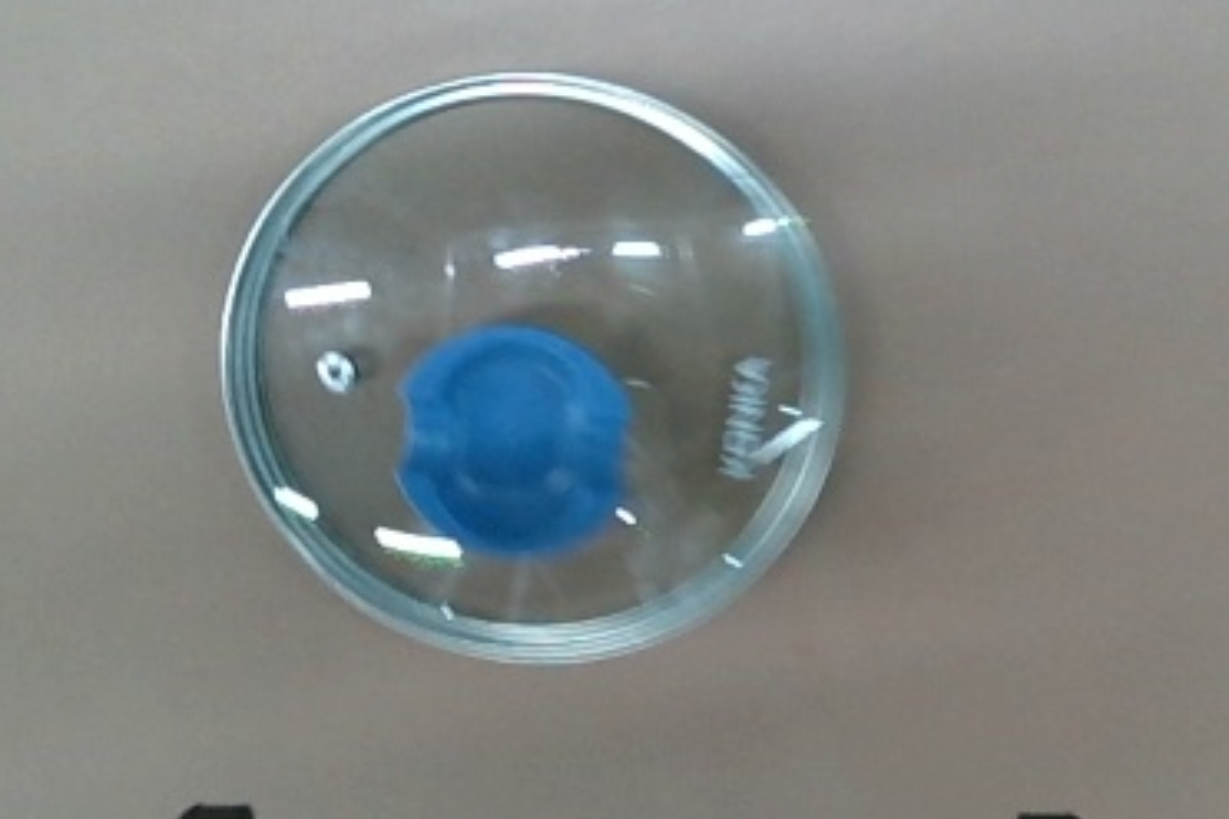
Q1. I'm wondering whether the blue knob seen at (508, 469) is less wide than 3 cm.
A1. no

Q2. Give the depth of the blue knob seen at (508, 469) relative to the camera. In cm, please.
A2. The estimated depth of the blue knob seen at (508, 469) from the camera is 32.9 cm.

